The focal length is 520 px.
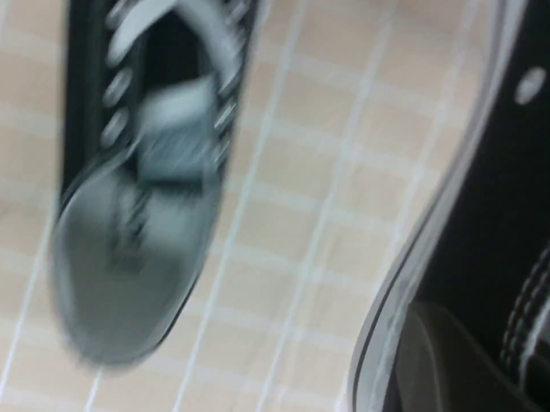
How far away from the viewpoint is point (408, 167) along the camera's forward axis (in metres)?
0.313

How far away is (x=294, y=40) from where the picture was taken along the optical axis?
0.947 ft

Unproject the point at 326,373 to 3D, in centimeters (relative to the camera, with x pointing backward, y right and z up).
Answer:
(-31.6, 3.1, -10.2)

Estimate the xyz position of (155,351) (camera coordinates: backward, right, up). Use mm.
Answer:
(-290, -68, -83)

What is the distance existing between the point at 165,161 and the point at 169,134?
11 millimetres

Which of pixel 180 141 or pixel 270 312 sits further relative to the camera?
pixel 270 312

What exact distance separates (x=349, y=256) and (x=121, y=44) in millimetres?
178

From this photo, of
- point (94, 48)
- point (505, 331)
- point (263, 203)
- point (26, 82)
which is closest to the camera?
point (505, 331)

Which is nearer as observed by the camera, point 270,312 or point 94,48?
point 94,48

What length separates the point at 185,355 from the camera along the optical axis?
0.967 feet

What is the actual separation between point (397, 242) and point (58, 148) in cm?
20.1

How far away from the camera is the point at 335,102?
298 mm

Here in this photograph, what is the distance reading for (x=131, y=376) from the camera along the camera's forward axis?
28.9 cm

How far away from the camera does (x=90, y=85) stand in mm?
202

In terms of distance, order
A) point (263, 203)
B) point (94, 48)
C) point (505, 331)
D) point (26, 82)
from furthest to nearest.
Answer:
point (263, 203) → point (26, 82) → point (94, 48) → point (505, 331)

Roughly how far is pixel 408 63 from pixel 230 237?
5.67 inches

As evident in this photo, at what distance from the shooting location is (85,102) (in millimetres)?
203

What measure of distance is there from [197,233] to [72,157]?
60 mm

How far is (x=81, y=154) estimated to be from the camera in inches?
8.05

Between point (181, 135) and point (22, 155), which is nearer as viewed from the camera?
point (181, 135)

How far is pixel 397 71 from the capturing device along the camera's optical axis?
0.999 feet

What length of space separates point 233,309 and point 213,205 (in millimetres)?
100

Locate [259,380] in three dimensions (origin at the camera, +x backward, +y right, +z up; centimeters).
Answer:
(-30.7, -0.9, -10.4)
